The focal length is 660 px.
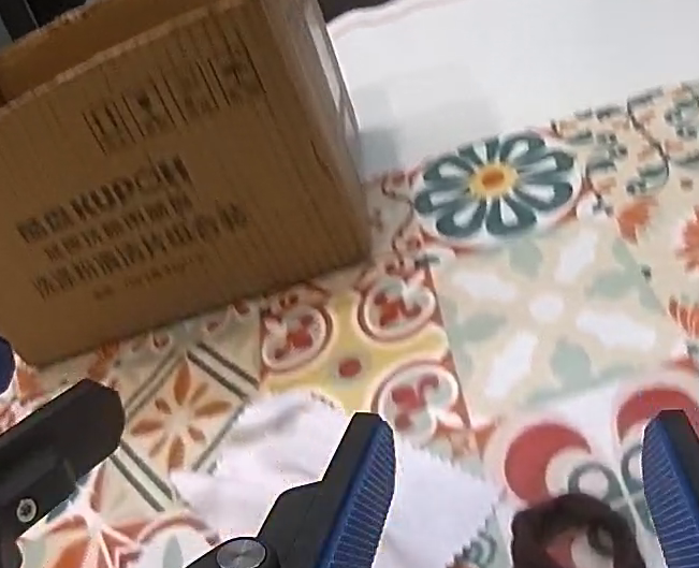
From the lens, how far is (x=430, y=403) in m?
0.27

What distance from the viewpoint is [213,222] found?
0.32 meters

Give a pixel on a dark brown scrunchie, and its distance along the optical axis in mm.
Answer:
(578, 563), 196 mm

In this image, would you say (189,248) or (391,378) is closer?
(391,378)

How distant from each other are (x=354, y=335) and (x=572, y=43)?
28.3cm

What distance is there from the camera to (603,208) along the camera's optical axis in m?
0.31

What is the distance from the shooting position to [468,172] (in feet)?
1.20

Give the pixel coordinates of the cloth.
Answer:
(398,514)

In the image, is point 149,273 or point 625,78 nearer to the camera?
point 149,273

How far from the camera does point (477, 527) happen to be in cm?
21.9

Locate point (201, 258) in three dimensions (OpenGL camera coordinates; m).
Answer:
(-0.076, 0.012, -0.330)

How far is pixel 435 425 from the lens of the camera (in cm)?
25.8

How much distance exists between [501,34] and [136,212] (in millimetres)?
322

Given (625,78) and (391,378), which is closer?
(391,378)

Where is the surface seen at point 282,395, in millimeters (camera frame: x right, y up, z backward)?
(-31, -49, -293)

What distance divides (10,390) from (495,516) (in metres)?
0.32

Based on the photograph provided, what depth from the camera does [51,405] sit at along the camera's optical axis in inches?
5.26

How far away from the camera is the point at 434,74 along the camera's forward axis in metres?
0.47

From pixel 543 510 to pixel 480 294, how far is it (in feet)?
0.39
